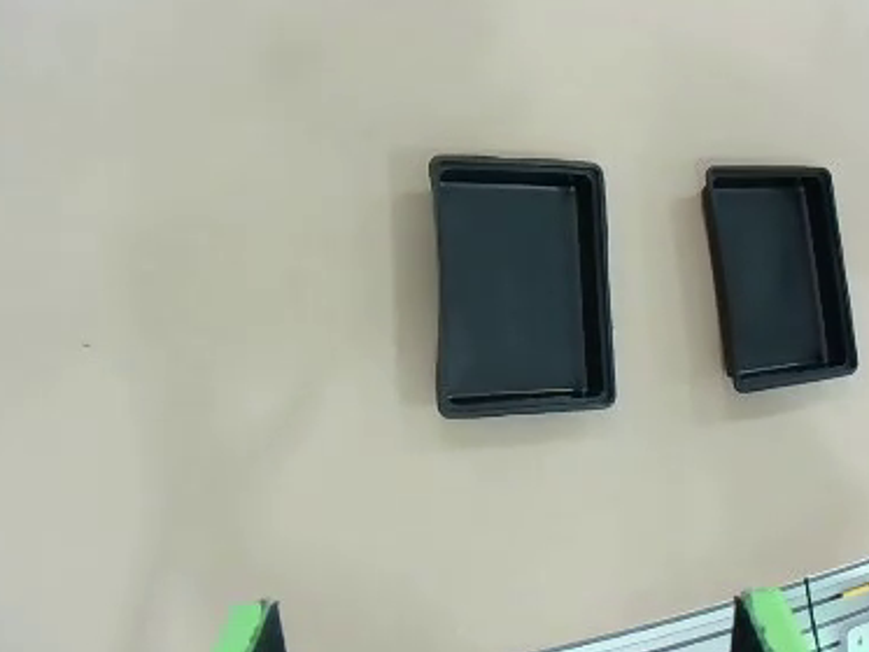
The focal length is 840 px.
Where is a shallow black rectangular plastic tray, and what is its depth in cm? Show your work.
Pixel: (520, 227)
Edges: (518, 161), (526, 410)
Span in the image = sqrt((526 - 518)^2 + (410 - 161)^2) = 249 px
True span: about 18.8 cm
Distance from the camera = focal length * true span / span in the image = 840 * 18.8 / 249 = 63.4 cm
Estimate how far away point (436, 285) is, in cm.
62.1
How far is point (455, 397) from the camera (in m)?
0.623
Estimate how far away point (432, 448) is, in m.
0.617
